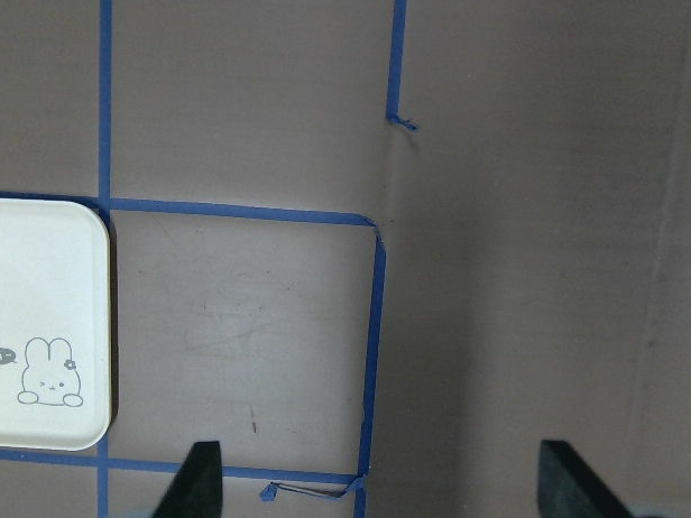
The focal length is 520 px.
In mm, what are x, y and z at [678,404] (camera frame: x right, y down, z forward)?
(299, 131, 465)

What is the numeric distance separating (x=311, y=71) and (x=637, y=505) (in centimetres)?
48.8

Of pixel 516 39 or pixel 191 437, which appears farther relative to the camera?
pixel 191 437

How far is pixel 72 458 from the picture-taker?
1.560 ft

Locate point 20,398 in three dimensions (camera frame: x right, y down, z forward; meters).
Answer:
(-0.294, 0.126, 0.468)

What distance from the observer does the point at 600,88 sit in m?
0.431

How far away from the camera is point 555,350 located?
1.505 ft

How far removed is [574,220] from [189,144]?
1.095 ft

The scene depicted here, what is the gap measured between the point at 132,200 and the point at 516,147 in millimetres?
328

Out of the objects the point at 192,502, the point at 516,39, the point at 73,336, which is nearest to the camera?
the point at 192,502

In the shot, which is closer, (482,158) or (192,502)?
(192,502)

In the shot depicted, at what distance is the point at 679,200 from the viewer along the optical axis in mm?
442

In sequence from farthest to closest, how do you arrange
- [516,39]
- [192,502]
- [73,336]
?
[73,336] → [516,39] → [192,502]

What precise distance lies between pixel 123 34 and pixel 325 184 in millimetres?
206

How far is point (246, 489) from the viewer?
478mm

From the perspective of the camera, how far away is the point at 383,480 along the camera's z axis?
18.72 inches

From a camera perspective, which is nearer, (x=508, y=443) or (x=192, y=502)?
(x=192, y=502)

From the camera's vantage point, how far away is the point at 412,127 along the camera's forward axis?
1.428ft

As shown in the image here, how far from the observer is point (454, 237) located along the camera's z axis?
17.60 inches

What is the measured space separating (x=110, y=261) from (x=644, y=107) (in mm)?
471

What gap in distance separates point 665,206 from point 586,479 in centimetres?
39.9

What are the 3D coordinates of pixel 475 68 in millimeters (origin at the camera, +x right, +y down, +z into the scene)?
(107, -156, 430)

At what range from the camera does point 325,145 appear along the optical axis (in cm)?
43.8
